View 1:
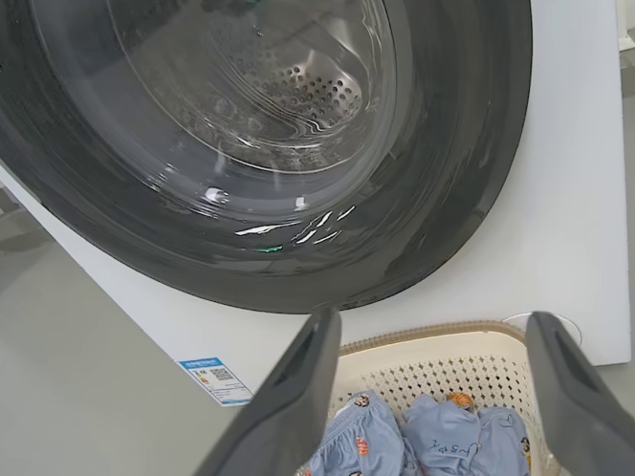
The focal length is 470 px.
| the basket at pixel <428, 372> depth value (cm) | 52.7 |
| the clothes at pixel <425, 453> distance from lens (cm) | 45.2 |
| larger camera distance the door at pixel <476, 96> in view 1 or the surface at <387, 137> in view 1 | surface at <387, 137> in view 1 |
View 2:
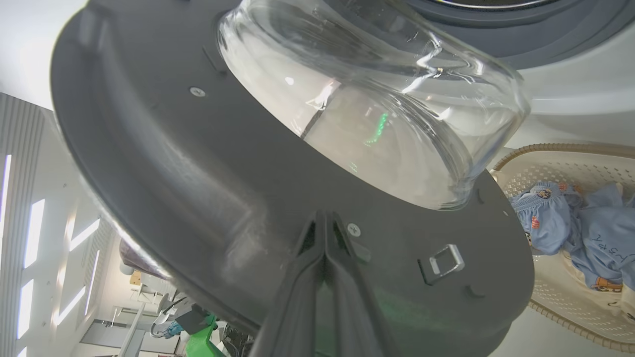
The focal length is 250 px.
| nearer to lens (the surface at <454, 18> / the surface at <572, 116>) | surface at <572, 116> |
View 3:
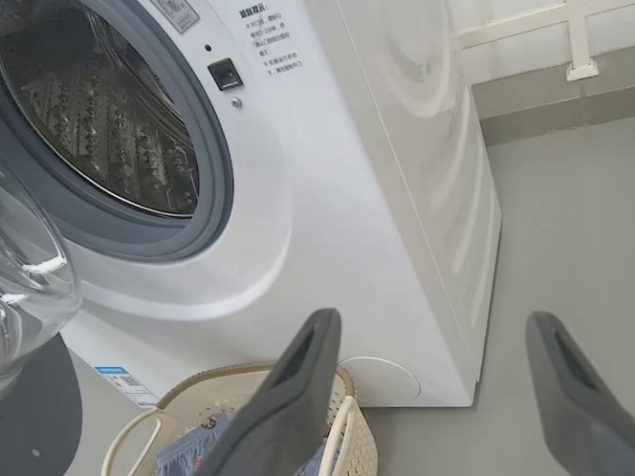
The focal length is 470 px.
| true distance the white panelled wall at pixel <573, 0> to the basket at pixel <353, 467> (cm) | 98.7 |
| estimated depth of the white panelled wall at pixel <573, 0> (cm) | 91.0 |
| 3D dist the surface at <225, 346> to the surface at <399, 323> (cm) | 24.5 |
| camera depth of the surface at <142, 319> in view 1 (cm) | 62.6 |
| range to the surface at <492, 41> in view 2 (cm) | 28.6 |
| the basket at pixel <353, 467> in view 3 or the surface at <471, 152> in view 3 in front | basket at pixel <353, 467> in view 3 |
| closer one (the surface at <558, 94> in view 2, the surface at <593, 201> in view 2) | surface at <558, 94> in view 2 |
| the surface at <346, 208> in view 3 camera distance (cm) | 40.6 |
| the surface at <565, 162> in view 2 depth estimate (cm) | 36.9 |
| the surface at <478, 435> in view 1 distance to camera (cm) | 44.0 |
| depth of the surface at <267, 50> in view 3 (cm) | 34.3 |
